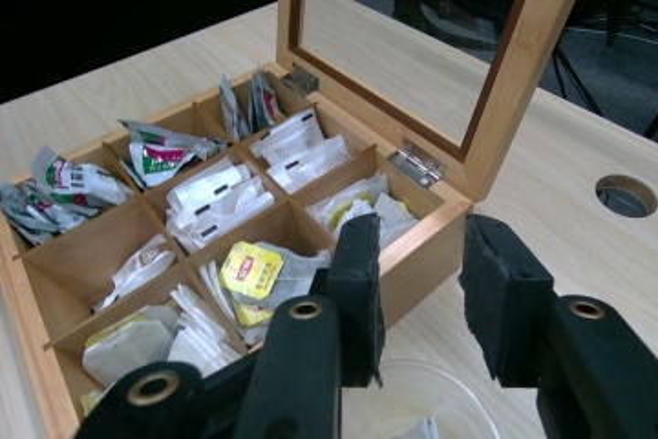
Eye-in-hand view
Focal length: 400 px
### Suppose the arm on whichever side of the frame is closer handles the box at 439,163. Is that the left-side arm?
no

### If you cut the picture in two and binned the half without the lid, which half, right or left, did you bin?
left

